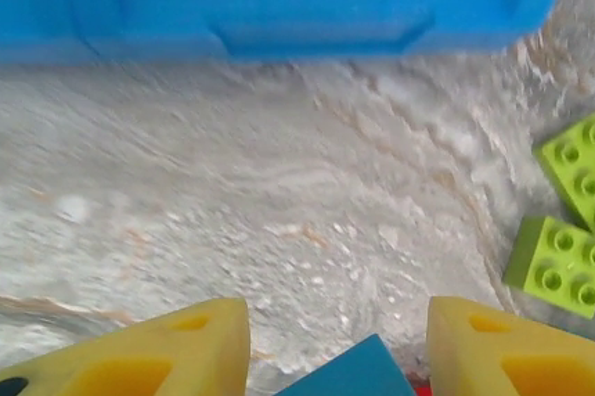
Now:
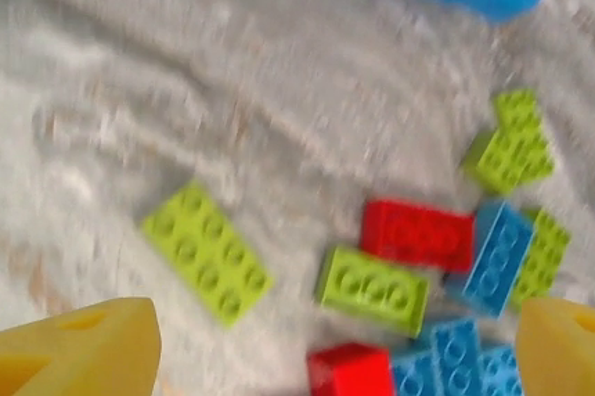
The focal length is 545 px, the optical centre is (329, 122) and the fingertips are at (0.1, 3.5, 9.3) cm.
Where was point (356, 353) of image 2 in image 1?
out of view
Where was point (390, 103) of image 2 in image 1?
[364, 230]
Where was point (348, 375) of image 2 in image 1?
out of view
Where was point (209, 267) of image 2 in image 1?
out of view
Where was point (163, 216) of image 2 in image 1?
out of view
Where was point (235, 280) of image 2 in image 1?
out of view
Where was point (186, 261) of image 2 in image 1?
out of view
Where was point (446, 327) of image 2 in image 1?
out of view
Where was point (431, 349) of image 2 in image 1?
out of view
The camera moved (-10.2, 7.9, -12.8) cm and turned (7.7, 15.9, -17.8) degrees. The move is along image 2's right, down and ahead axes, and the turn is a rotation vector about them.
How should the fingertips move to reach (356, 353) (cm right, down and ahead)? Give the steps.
Match in image 1: out of view, so can't triangulate
Estimated depth ≈ 27.4 cm
Right of the camera = (x - centre x) · depth / focal length = (356 - 329) · 27.4 / 545 = 1.4 cm
Down from the camera = (y - centre y) · depth / focal length = (353 - 122) · 27.4 / 545 = 11.6 cm
From the fingertips = (right, down, depth) - fingertips = (1.4, 11.6, 27.4) - (0.1, 3.5, 9.3) = (1.3, 8.1, 18.1) cm
Would closing now pinch that exact spot? no
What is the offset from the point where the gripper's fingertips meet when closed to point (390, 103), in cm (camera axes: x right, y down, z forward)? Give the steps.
Match in image 1: (364, 230)
Lens distortion: small
Corrected for the turn = (364, 230) rotated by (-7.7, -15.9, 17.8) degrees = (162, 294)
Shift in x = 162 - 390 = -228 px
Pixels from centre = 162 - 329 = -167 px
Depth = (focal length · move right - pixels from centre · move ahead) / shift = (545 · (-10.2) - (-167) · (-12.8)) / (-228) = (-5559 - 2137.6) / (-228) = -7696.6 / (-228) = 33.8 cm
Right of the camera = (x - centre x) · depth / focal length = (390 - 329) · 33.8 / 545 = 3.8 cm
Down from the camera = (y - centre y) · depth / focal length = (103 - 122) · 33.8 / 545 = -1.2 cm
From the fingertips = (right, down, depth) - fingertips = (3.8, -1.2, 33.8) - (0.1, 3.5, 9.3) = (3.7, -4.7, 24.5) cm
Would closing now pinch that exact spot? no
